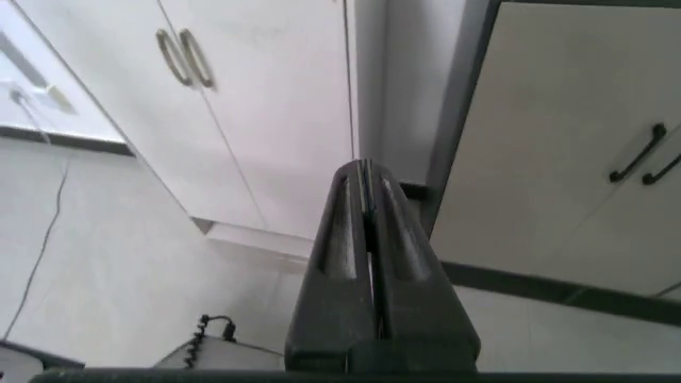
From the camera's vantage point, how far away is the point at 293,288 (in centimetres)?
94.8

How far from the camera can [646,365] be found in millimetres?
810

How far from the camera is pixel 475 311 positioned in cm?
88.7
